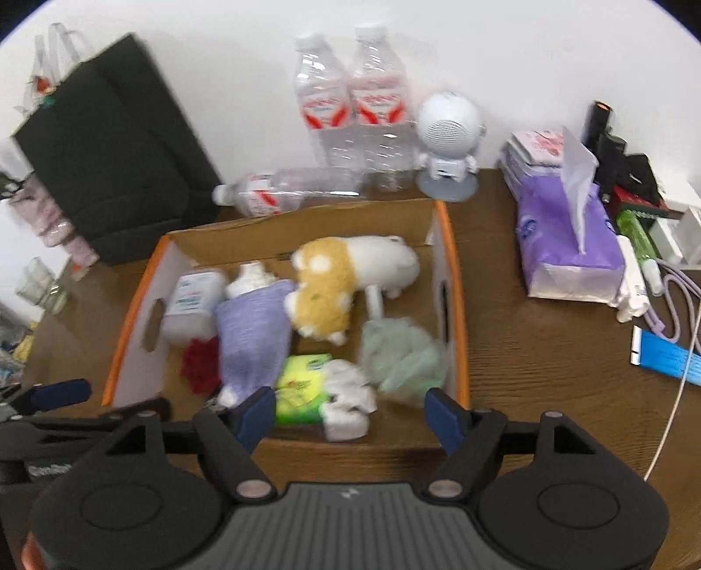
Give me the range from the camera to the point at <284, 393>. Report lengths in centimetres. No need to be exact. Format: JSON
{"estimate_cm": 28}
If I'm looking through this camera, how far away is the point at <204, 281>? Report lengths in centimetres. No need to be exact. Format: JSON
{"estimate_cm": 34}
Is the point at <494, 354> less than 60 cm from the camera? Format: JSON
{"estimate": true}
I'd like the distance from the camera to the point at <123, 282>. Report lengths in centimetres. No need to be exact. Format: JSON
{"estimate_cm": 44}
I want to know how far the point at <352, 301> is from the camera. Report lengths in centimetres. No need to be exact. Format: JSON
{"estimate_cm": 33}
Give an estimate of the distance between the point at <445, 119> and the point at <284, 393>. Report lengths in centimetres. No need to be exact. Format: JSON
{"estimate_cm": 33}
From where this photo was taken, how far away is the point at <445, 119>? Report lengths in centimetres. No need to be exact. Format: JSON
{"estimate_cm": 30}
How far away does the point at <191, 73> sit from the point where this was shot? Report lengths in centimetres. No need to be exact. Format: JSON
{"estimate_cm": 30}
